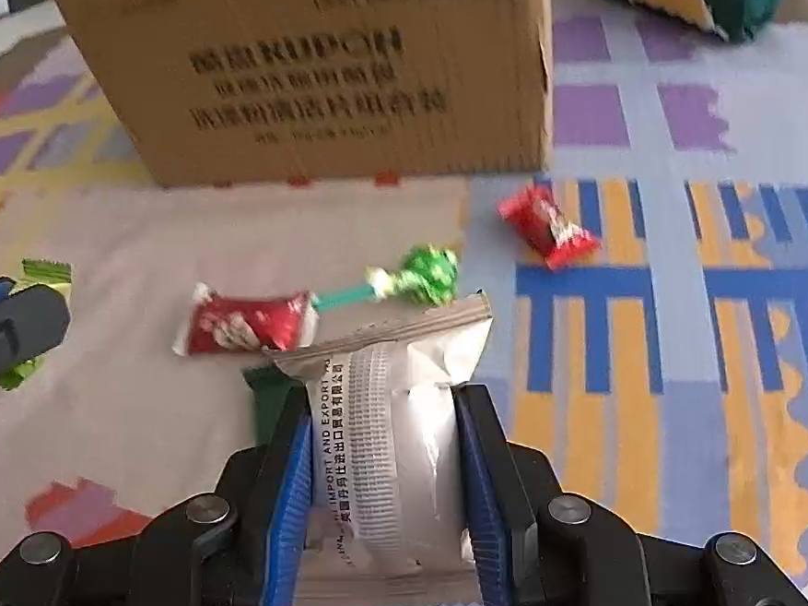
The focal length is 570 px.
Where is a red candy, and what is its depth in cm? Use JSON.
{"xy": [533, 215], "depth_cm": 24.9}
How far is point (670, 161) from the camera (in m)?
0.273
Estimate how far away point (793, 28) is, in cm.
33.4
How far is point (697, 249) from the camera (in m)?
0.236
